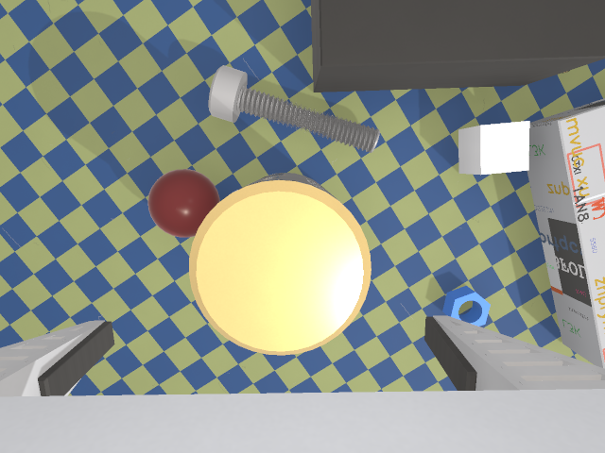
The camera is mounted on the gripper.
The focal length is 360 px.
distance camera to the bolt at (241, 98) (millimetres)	213
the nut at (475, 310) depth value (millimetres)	257
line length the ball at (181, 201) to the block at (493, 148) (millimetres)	187
